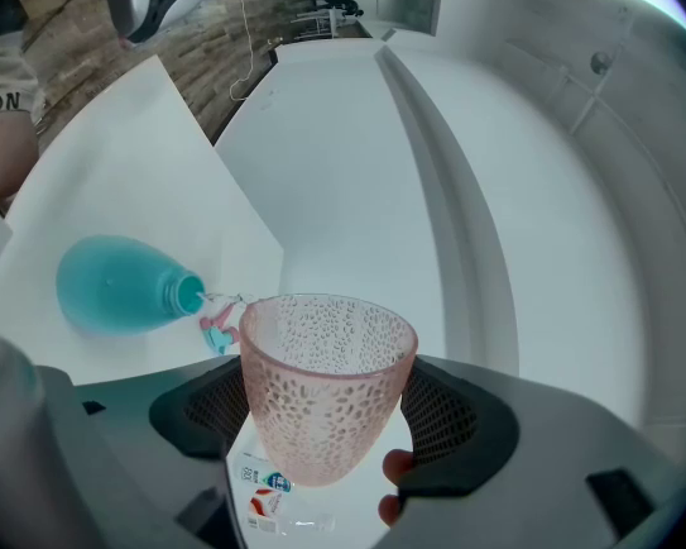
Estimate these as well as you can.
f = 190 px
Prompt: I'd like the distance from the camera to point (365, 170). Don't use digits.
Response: eighty-five centimetres

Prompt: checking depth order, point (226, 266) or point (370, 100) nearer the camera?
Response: point (226, 266)

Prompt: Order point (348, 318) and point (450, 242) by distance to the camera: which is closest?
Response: point (348, 318)

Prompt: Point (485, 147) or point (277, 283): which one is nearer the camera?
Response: point (277, 283)

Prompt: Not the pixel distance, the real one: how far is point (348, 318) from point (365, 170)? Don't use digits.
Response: ninety-two centimetres

